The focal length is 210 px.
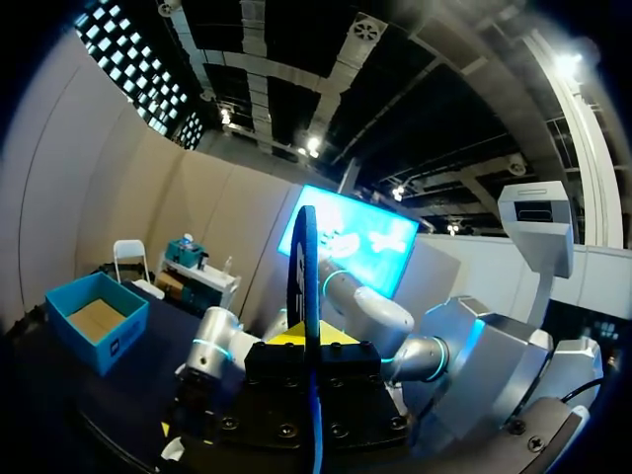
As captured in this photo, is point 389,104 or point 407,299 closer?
point 407,299

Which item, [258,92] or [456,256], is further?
[258,92]

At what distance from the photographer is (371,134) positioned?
17.208ft

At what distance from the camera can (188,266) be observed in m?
1.676

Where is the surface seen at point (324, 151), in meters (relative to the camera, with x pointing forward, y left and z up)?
(6.787, -0.348, 3.135)

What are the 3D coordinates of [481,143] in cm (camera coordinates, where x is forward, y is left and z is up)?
(349.2, -413.7, 243.1)

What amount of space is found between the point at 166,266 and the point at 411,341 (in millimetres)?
2138

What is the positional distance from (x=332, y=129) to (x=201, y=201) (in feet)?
15.945

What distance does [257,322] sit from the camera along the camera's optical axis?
225.1cm

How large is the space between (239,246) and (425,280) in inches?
88.19

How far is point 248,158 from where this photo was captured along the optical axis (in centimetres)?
739.0

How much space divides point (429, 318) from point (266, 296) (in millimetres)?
1982

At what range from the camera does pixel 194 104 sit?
523.2 cm

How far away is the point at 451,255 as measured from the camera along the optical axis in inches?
97.96

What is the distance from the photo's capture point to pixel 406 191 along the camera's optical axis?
698.0cm

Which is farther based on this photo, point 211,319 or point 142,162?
point 142,162

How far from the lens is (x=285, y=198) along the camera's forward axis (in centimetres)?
229.3
